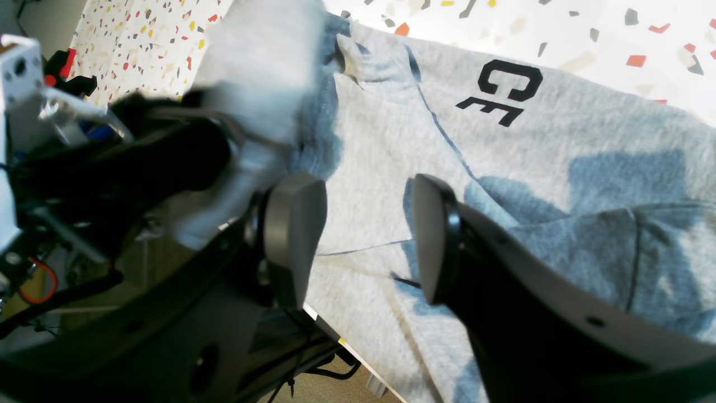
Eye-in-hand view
Question: Please tell me the depth of point (512, 221) as seen from the camera. I need it in m. Just the number.
Answer: 0.191

Question: Could you figure out which of point (490, 117) and point (609, 177) is farther away?
Answer: point (490, 117)

Question: Distance of point (588, 335) from the lens? I need it in m. Just the number.
Answer: 0.048

Question: I want to know how far point (607, 130) is from the camera. I need it in m. Just the number.
Answer: 0.178

Question: How far is point (603, 77) from me, looking through this camera? I need it in m. Just the number.
Answer: 0.185

Question: What's the camera depth reading for point (429, 104)? I need it in m. Just the number.
Answer: 0.227

Question: What is the true 3D distance from point (609, 177) to point (607, 130)? I need it in m. Just the number.
Answer: 0.028

